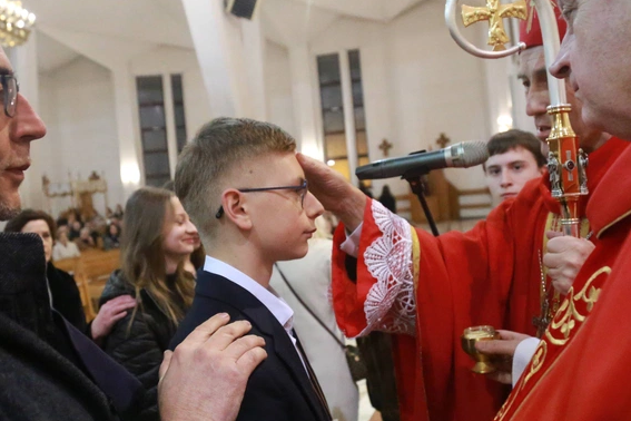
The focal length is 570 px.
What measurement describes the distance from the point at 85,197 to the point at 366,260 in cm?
1572

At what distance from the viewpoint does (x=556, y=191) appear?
4.48 ft

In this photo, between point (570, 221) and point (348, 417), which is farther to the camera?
point (348, 417)

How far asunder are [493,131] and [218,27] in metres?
7.63

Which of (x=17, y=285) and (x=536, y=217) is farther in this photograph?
(x=536, y=217)

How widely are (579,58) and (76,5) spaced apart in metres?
13.1

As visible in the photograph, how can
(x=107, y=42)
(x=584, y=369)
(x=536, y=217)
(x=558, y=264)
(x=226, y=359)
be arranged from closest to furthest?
(x=584, y=369), (x=226, y=359), (x=558, y=264), (x=536, y=217), (x=107, y=42)

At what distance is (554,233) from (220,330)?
0.92 meters

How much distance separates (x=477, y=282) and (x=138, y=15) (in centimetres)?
1314

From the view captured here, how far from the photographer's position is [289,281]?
287 cm

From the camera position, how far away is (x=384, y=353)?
2.70 metres

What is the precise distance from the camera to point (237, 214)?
156 centimetres

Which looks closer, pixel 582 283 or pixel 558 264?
pixel 582 283

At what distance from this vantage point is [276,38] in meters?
15.3

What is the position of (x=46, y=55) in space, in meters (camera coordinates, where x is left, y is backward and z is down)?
(7.26, -15.00, -4.18)

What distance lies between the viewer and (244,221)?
5.12ft

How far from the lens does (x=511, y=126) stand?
11.7 metres

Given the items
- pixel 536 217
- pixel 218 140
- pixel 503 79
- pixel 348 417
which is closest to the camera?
pixel 218 140

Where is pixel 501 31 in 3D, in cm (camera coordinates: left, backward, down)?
(-48, -150, -47)

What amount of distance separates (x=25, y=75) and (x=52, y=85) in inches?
294

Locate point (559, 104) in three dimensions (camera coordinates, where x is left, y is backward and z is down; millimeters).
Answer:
(-564, -1345, -247)

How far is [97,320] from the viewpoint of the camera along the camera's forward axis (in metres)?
2.66

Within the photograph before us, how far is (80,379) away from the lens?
966 millimetres
